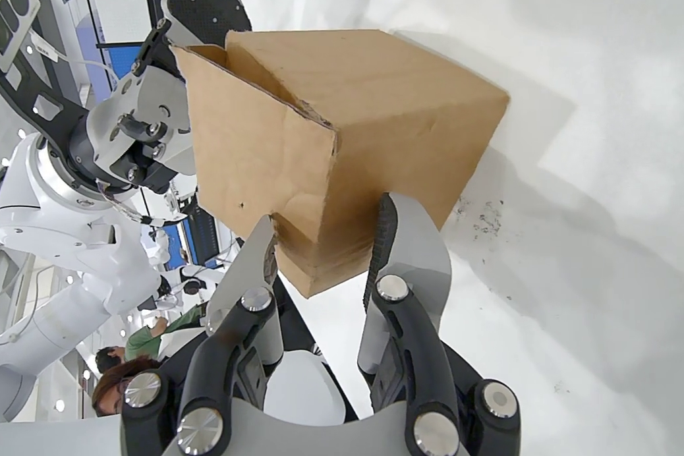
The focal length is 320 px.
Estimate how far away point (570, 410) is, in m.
0.118
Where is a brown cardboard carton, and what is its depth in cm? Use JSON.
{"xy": [307, 124], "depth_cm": 8.6}
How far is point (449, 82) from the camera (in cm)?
11.3
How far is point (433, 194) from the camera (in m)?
0.132
